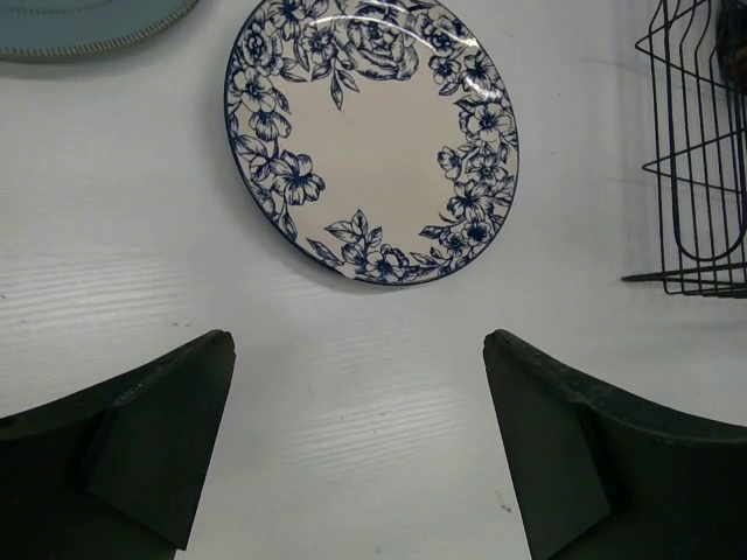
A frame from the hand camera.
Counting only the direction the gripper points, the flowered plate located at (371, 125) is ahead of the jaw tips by 205 mm.
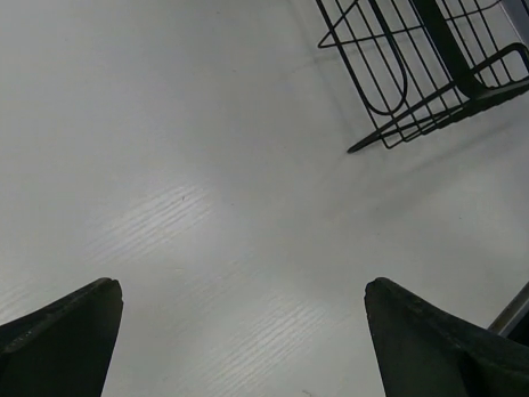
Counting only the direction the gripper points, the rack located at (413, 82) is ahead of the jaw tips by 357 mm.
